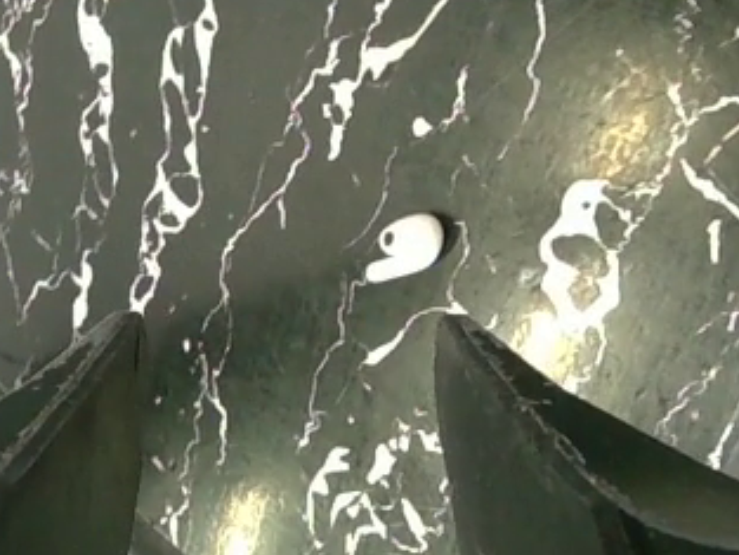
Q1. Tell me the distance from the viewpoint to pixel column 121, row 206. (in cm)
A1. 36.6 centimeters

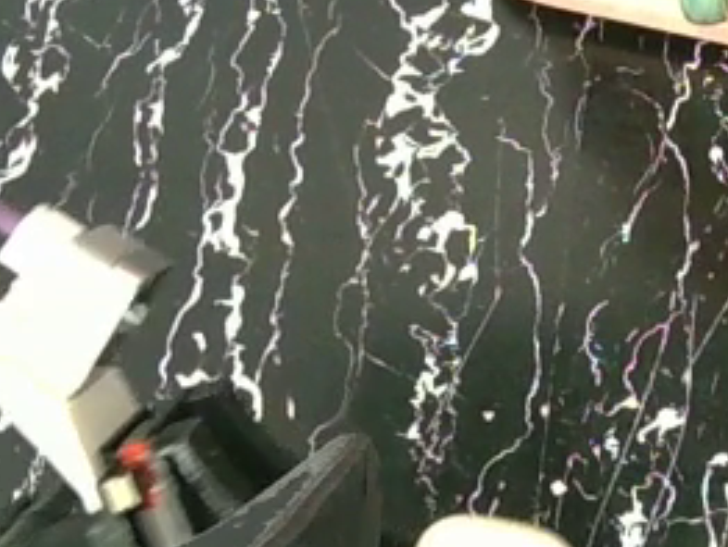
Q2. Tell me the distance from the viewpoint to pixel column 637, row 240. (in cm)
A2. 49.6 centimeters

